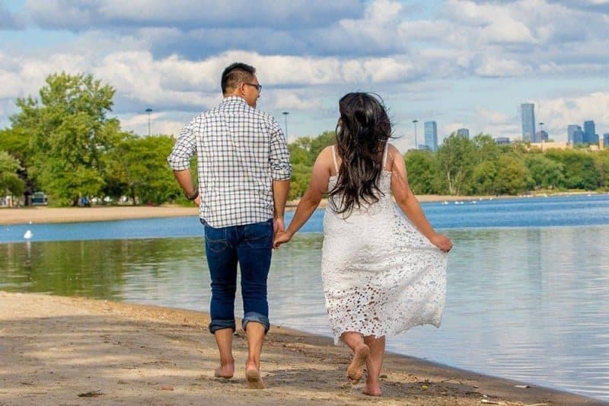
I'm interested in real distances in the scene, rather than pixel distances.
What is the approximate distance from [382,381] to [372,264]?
1936 mm

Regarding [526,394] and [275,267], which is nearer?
[526,394]

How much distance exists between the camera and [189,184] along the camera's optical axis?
22.2ft

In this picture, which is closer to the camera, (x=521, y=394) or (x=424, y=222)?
(x=424, y=222)

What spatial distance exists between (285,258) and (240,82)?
20.8 metres

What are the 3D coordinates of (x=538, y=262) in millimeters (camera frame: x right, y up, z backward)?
(5185, -1315, -23562)

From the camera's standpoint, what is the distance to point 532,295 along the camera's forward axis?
52.9 feet

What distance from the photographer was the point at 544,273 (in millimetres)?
20500

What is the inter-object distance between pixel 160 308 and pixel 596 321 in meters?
6.16

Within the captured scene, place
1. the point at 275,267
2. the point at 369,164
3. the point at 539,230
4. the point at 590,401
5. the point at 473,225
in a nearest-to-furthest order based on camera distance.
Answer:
the point at 369,164
the point at 590,401
the point at 275,267
the point at 539,230
the point at 473,225

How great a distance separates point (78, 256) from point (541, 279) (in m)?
17.8

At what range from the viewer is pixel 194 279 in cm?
2117

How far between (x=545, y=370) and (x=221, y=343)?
3.71 meters

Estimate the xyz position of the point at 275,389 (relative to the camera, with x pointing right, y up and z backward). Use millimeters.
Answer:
(-178, -1166, -6648)

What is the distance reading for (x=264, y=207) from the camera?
658 centimetres

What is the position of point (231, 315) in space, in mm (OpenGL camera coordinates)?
(-473, -726, -6855)

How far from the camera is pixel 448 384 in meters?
8.18

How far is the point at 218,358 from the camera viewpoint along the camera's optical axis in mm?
8484

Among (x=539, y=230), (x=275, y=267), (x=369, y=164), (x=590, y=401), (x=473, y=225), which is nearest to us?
(x=369, y=164)

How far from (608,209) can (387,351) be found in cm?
6904

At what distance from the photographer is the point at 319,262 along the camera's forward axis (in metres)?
25.5

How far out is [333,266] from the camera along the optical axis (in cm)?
632

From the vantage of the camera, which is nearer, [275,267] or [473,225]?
[275,267]
